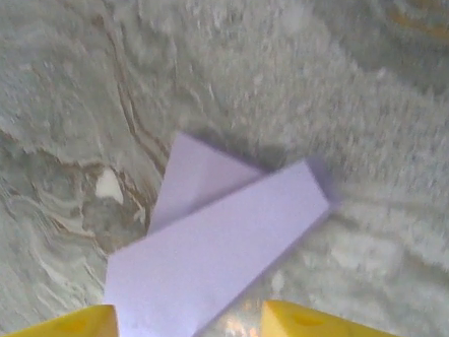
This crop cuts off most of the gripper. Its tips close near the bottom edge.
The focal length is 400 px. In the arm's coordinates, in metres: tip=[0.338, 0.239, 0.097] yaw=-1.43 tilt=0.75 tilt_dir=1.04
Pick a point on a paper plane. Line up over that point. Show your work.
Paper plane: at (205, 253)
Spot straight below the gripper: (308, 258)
Error right in the image ≈ -0.044 m
Error up in the image ≈ -0.001 m
Image right, in the arm's axes = (cos(yaw), sin(yaw)) = (cos(-1.43), sin(-1.43)) = (0.140, -0.990)
Image up, in the arm's axes = (-sin(yaw), cos(yaw)) = (0.990, 0.140)
Move = error right · image right + error up · image up = -0.044 · (0.140, -0.990) + (-0.001) · (0.990, 0.140) = (-0.007, 0.043) m
Goal = tip + move = (0.338, 0.239) + (-0.007, 0.043) = (0.331, 0.282) m
Length of the move = √((-0.007)² + 0.043²) = 0.044 m
Lined up before the move (within 0.02 m)? 0.044 ≥ 0.02, so no
